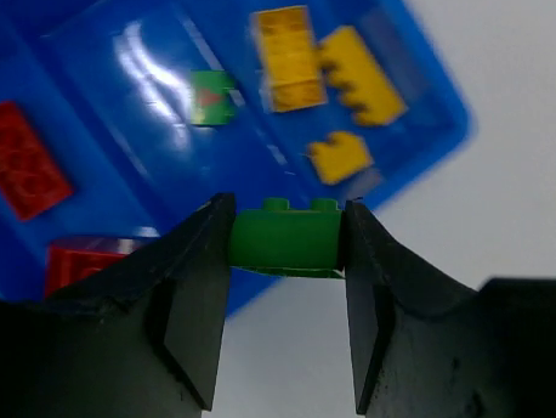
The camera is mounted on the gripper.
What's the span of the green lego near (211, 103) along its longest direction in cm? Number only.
3.1
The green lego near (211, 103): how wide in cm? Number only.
2.0
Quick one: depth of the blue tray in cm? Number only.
29.1
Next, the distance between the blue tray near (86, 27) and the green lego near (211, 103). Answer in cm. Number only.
9.5
